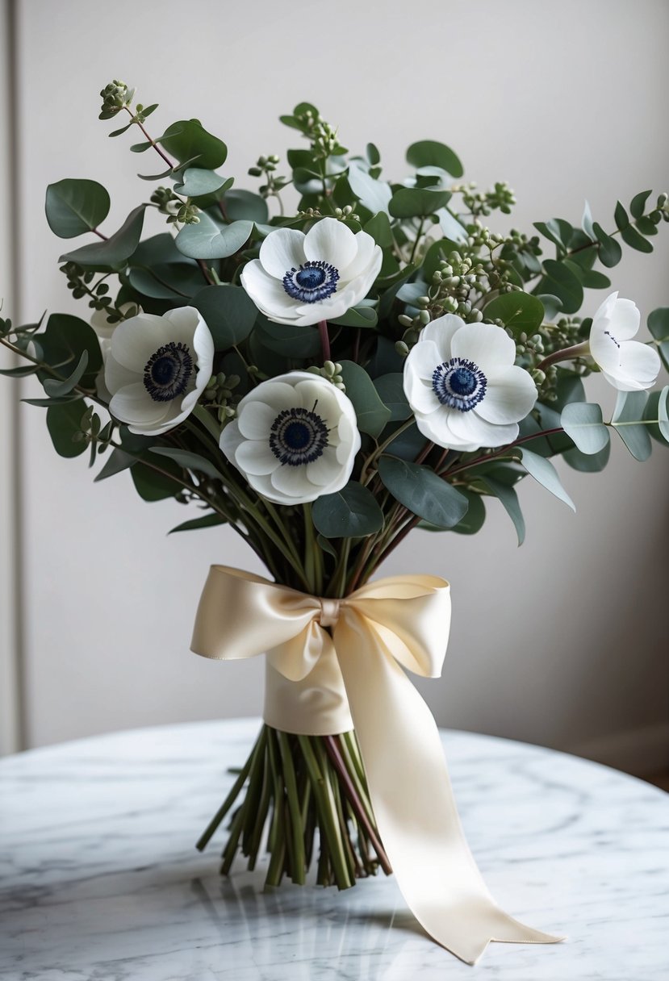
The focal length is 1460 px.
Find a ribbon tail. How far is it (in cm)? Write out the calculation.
Position in the image: (417, 799)
Edges: (346, 611), (478, 955)
Size in the image = √((478 − 346)² + (955 − 611)²) = 368 px
Actual size ≈ 20.3 cm
Depth = focal length × actual size ÷ size in the image = 1460 × 20.3 ÷ 368 = 80.5 cm
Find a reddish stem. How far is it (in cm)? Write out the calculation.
Position in the image: (355, 800)
Edges: (326, 736), (390, 874)
Size in the image = √((390 − 326)² + (874 − 736)²) = 152 px
Actual size ≈ 8.6 cm
Depth = focal length × actual size ÷ size in the image = 1460 × 8.6 ÷ 152 = 82.6 cm
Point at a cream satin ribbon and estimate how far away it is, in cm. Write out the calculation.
Position in the image: (377, 718)
Edges: (241, 571), (509, 941)
Size in the image = √((509 − 241)² + (941 − 571)²) = 457 px
Actual size ≈ 25.2 cm
Depth = focal length × actual size ÷ size in the image = 1460 × 25.2 ÷ 457 = 80.5 cm
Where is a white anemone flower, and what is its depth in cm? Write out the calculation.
Position in the image: (312, 273)
Edges: (246, 291), (382, 252)
Size in the image = √((382 − 246)² + (291 − 252)²) = 141 px
Actual size ≈ 6.8 cm
Depth = focal length × actual size ÷ size in the image = 1460 × 6.8 ÷ 141 = 70.4 cm
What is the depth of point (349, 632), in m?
0.808
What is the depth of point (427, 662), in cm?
81.0
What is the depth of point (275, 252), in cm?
71.3
